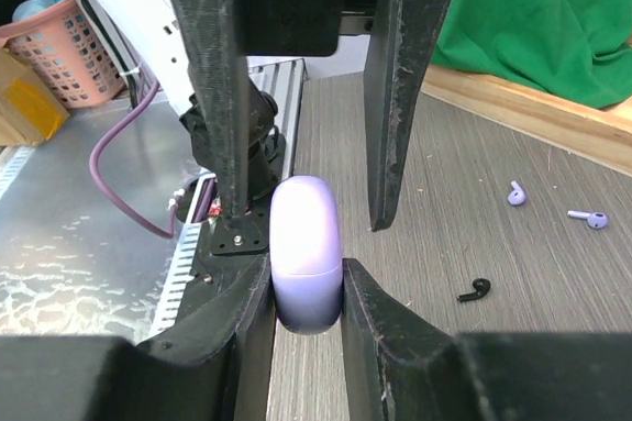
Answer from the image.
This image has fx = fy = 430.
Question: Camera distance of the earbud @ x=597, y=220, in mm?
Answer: It's about 394 mm away.

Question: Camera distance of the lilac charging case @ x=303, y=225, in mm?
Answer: It's about 120 mm away.

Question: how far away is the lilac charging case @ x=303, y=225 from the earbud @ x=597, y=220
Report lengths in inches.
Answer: 15 in or so.

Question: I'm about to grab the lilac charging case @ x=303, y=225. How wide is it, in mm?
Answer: My estimate is 19 mm.

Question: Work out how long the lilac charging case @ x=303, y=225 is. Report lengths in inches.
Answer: Probably 2 in.

